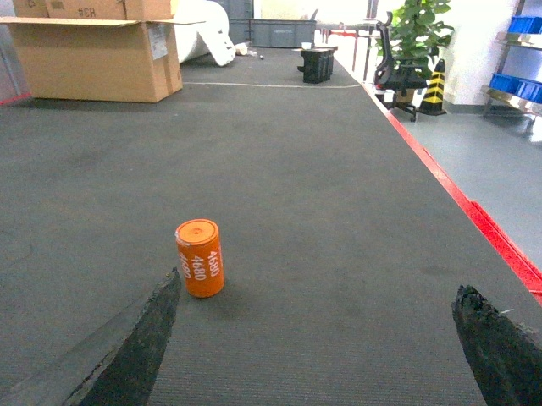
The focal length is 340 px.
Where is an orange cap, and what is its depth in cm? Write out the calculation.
Position in the image: (200, 259)
Endpoints: (195, 219), (205, 298)
Apparent size = √((205 - 195)² + (298 - 219)²) = 80 px
Real size ≈ 9.1 cm
Distance from the camera = focal length · real size / apparent size = 340 · 9.1 / 80 = 38.7 cm
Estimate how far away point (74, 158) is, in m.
0.741
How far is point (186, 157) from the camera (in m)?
0.758
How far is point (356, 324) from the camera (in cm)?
36.2
